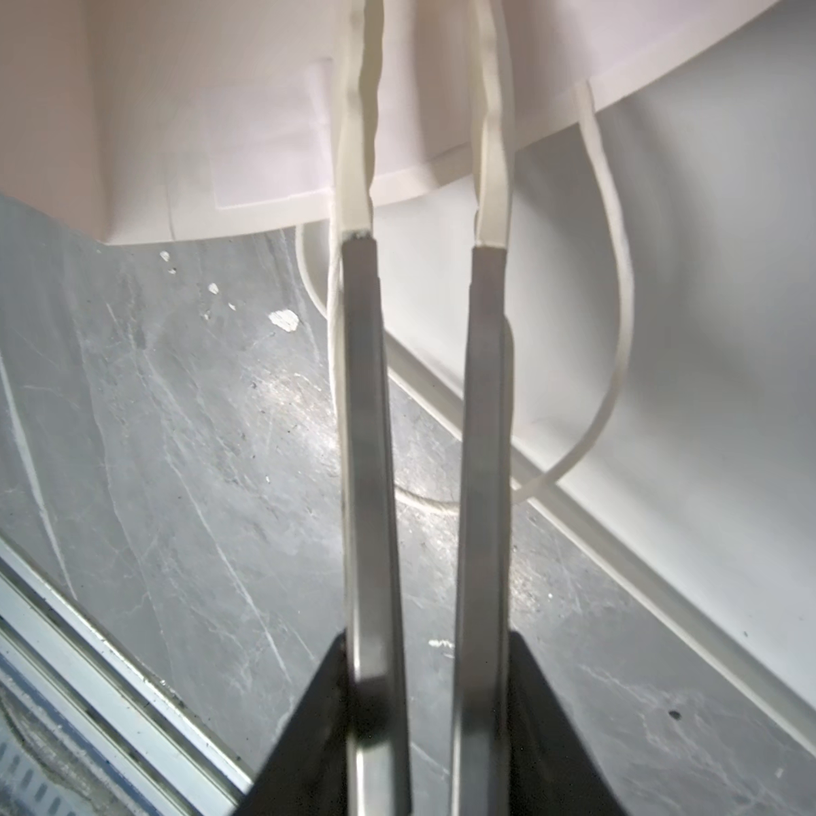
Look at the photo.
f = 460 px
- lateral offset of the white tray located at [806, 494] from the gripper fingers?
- right: 13.3 cm
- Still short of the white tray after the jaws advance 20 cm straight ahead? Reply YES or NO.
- NO
